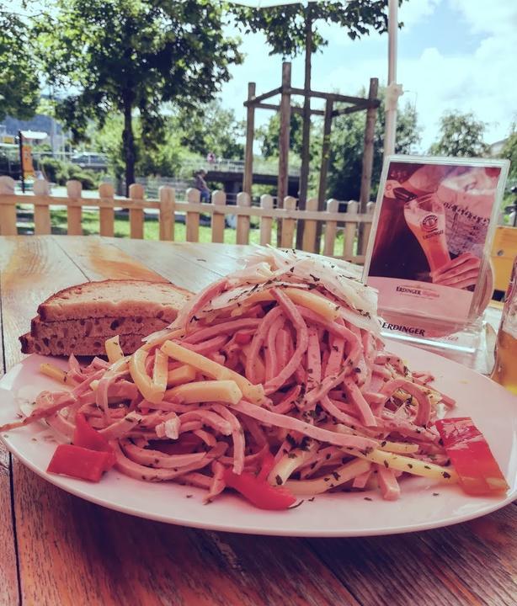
Input: checking depth order, the red bell pepper slice at column 471, row 456 or the menu card holder nearer the camera?
Output: The red bell pepper slice
Input: How far does the slice of bread at column 115, row 300 lie from the point of view of this shot? Answer in centimetres. Round it. Spell it out.
Output: Fifty-six centimetres
Input: Straight-line distance, the red bell pepper slice at column 471, row 456 to pixel column 439, row 475? Answer in centimetres. Round it. Spell it out.
Output: Two centimetres
Input: How far off is pixel column 269, row 494 from whoever took this picture? Answer in centimetres. Round it. Spell it out.
Output: Thirty-six centimetres
Input: What's the range from the camera to pixel column 317, row 407? Answer in centimetres. Round it. Spell it out.
Output: Forty centimetres
Input: Which is the more faraway one, pixel column 439, row 475 or pixel column 484, row 203?
Output: Pixel column 484, row 203
